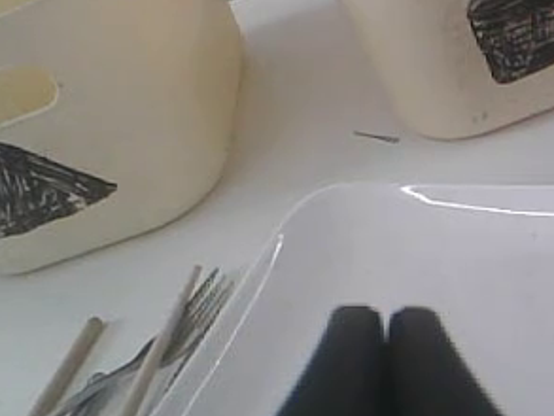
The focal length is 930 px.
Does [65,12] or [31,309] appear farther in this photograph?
[31,309]

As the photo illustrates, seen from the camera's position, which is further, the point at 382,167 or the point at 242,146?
the point at 242,146

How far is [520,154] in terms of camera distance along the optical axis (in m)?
0.43

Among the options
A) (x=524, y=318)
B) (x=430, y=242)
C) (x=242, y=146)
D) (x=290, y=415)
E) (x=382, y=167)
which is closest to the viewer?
(x=290, y=415)

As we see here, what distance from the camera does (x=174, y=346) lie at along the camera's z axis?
0.43 meters

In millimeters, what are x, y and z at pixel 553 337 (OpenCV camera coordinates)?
(100, 47, 335)

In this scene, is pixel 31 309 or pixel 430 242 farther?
pixel 31 309

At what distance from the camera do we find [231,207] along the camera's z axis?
1.643ft

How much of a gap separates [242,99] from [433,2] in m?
0.22

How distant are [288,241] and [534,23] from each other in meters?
0.14

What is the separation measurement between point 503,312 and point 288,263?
98 millimetres

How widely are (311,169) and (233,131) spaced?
84mm

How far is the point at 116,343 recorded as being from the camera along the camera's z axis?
45.3 centimetres

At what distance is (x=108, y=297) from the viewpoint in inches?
19.08

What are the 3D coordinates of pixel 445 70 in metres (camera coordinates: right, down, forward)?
(0.077, -0.062, 0.418)

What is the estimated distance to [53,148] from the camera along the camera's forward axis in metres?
0.47

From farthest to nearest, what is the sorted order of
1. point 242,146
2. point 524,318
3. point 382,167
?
1. point 242,146
2. point 382,167
3. point 524,318

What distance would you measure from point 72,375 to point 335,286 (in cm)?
13.4

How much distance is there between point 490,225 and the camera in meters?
0.39

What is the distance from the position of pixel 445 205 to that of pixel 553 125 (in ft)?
0.25

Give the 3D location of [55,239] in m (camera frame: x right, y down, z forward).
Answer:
(-0.115, 0.015, 0.511)

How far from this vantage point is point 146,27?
17.96 inches

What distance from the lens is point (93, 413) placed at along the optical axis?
42.1 centimetres
